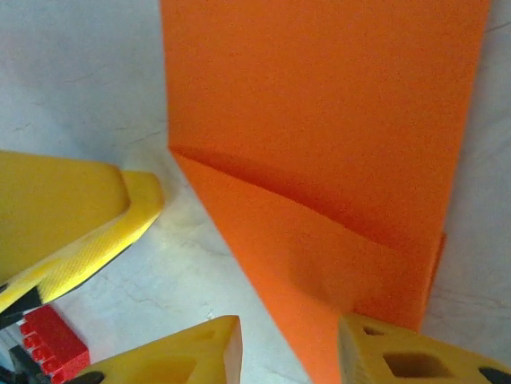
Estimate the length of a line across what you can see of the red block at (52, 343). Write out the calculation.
Actual size ≈ 3.7 cm
Edge pixels: (33, 358), (71, 330)
Size in the image = sqrt((71 - 33)^2 + (358 - 330)^2) = 47 px
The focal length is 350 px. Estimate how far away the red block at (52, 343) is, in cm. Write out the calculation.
Distance = focal length * actual size / size in the image = 350 * 3.7 / 47 = 27.6 cm
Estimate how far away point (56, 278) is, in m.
0.13
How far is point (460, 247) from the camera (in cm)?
8.1
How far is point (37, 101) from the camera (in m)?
0.19
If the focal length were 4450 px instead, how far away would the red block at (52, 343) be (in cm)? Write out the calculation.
Distance = focal length * actual size / size in the image = 4450 * 3.7 / 47 = 350.3 cm
